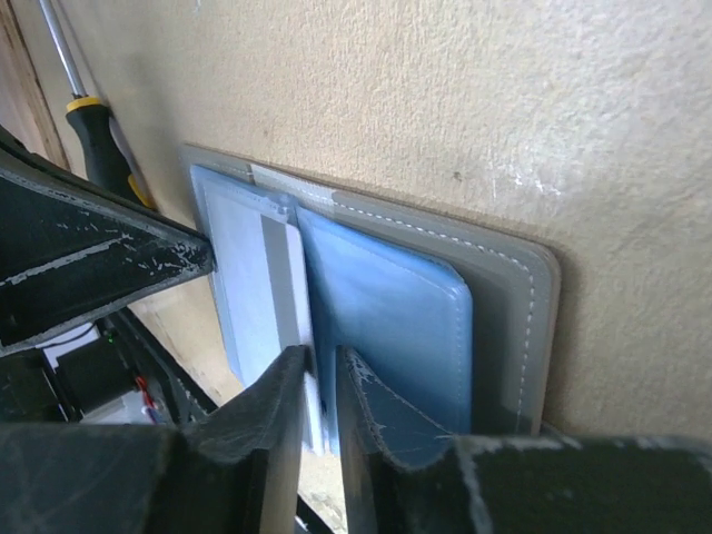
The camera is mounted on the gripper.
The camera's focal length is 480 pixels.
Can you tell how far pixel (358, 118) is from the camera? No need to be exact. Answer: 111 mm
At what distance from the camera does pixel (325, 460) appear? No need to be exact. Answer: 211 mm
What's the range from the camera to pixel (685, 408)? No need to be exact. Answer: 81 mm
